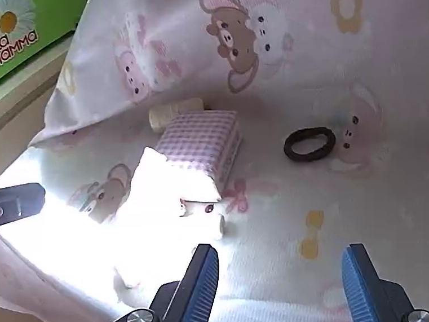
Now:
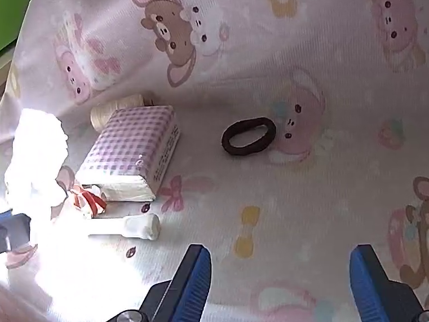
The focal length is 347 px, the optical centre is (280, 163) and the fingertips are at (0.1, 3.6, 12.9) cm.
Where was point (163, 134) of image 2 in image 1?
[228, 138]
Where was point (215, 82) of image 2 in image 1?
[276, 90]
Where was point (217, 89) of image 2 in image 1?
[278, 98]
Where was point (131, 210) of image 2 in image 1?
[195, 210]
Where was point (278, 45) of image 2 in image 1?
[340, 58]
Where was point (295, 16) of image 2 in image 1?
[358, 32]
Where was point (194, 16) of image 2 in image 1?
[259, 26]
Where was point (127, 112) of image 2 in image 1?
[190, 115]
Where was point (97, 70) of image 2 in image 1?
[158, 71]
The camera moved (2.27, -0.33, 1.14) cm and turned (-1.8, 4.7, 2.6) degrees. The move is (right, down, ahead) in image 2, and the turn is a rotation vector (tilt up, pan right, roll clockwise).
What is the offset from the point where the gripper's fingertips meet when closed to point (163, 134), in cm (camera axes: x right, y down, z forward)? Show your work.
In image 1: (228, 138)
Lens distortion: too large to triangulate
Depth ~ 22.9 cm
Right of the camera ~ -8.1 cm
Down from the camera ~ -2.0 cm
From the fingertips = (right, down, depth) - fingertips = (-8.1, -2.0, 22.9) - (0.1, 3.6, 12.9) = (-8.2, -5.6, 10.0) cm
Would closing now pinch that exact spot? no
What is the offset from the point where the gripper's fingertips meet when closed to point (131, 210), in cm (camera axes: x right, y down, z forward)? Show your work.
In image 1: (195, 210)
Lens distortion: too large to triangulate
Depth ~ 20.9 cm
Right of the camera ~ -9.7 cm
Down from the camera ~ 3.1 cm
From the fingertips = (right, down, depth) - fingertips = (-9.7, 3.1, 20.9) - (0.1, 3.6, 12.9) = (-9.8, -0.5, 8.0) cm
Would closing now pinch that exact spot? no
